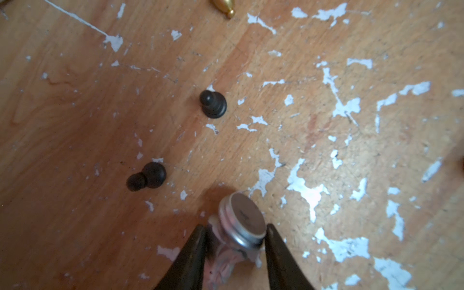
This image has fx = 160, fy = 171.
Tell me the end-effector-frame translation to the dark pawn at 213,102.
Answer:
0.4 in to the left, 2.6 in up and 0.8 in forward
